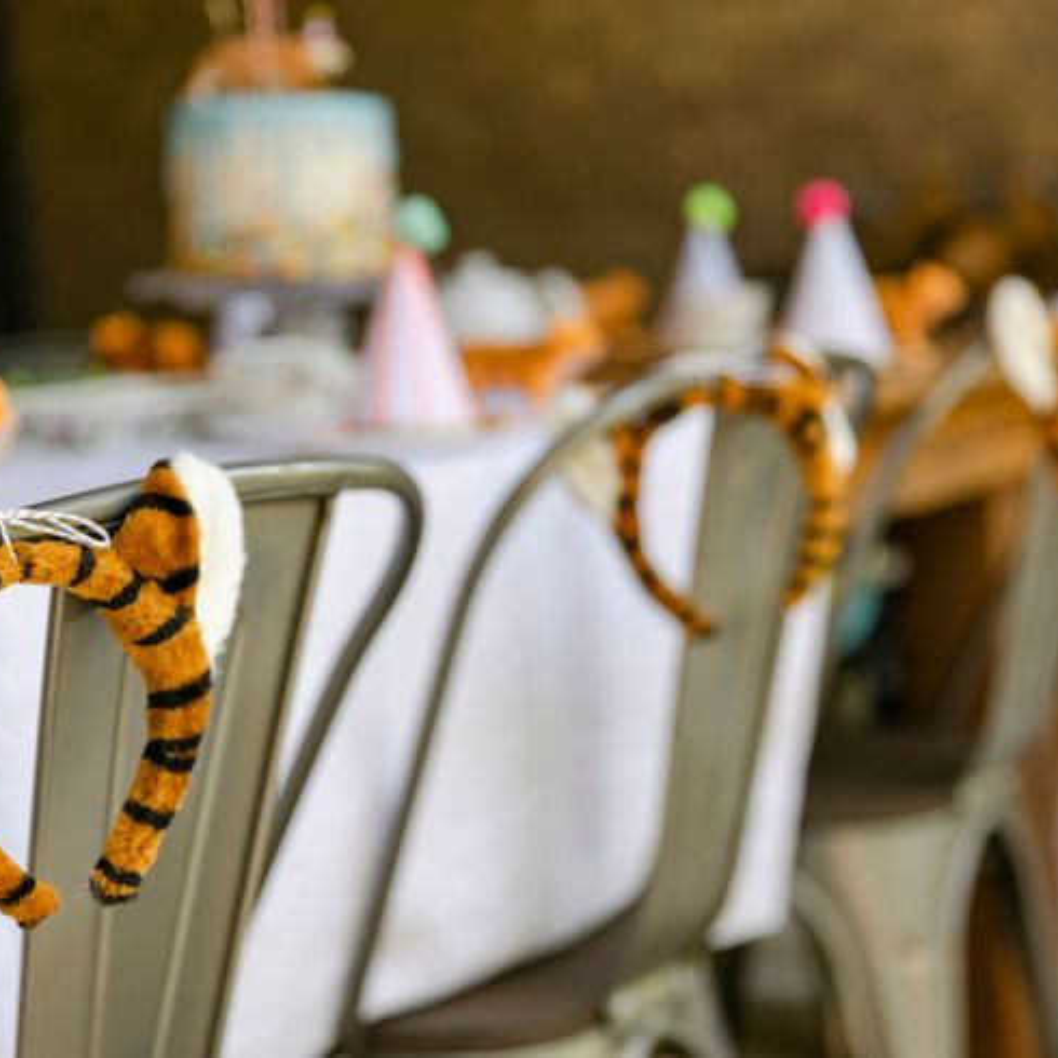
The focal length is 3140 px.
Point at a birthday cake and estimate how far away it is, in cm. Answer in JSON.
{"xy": [281, 184], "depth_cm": 266.3}
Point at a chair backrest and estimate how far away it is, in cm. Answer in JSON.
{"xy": [709, 663], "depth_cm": 200.7}
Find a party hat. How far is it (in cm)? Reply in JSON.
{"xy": [413, 333], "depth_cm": 224.5}
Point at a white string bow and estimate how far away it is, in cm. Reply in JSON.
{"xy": [1, 530], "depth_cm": 135.7}
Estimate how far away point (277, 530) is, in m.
1.55
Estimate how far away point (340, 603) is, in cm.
190.0
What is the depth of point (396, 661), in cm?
193.7
